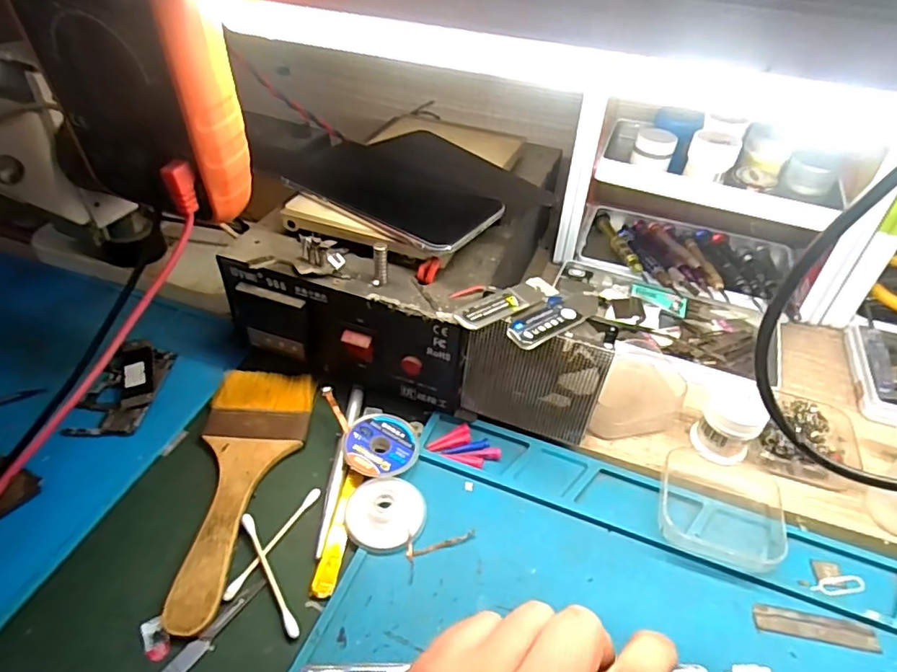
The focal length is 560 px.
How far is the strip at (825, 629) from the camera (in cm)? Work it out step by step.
Edges: (752, 614), (878, 640)
True size parallel to the image plane ≈ 6.4 cm
Apparent size = √((878 − 752)² + (640 − 614)²) = 129 px
Depth = focal length × true size ÷ apparent size = 560 × 6.4 ÷ 129 = 27.8 cm
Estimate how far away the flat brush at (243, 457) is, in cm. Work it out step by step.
Edges: (260, 371), (195, 635)
True size parallel to the image plane ≈ 15.4 cm
Apparent size = √((260 − 195)² + (635 − 371)²) = 272 px
Depth = focal length × true size ÷ apparent size = 560 × 15.4 ÷ 272 = 31.7 cm
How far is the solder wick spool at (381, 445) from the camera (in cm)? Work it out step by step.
Edges: (342, 445), (419, 445)
True size parallel to the image plane ≈ 4.6 cm
Apparent size = 419 − 342 = 77 px
Depth = focal length × true size ÷ apparent size = 560 × 4.6 ÷ 77 = 33.5 cm
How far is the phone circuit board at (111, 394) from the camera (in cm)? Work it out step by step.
Edges: (144, 339), (84, 437)
True size parallel to the image plane ≈ 7.6 cm
Apparent size = √((144 − 84)² + (437 − 339)²) = 115 px
Depth = focal length × true size ÷ apparent size = 560 × 7.6 ÷ 115 = 37.0 cm
